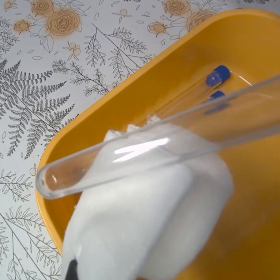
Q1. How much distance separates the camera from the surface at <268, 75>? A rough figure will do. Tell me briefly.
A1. In this image, the depth of the surface at <268, 75> is roughly 0.26 metres.

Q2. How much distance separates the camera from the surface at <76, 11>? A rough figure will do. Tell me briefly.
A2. In this image, the depth of the surface at <76, 11> is roughly 0.30 metres.

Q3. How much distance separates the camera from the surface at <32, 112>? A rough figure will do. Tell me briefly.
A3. In this image, the depth of the surface at <32, 112> is roughly 0.25 metres.

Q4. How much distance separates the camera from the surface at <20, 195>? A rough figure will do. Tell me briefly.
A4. In this image, the depth of the surface at <20, 195> is roughly 0.22 metres.

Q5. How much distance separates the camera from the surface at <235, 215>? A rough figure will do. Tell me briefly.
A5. In this image, the depth of the surface at <235, 215> is roughly 0.24 metres.

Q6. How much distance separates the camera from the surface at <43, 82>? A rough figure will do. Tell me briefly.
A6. In this image, the depth of the surface at <43, 82> is roughly 0.26 metres.

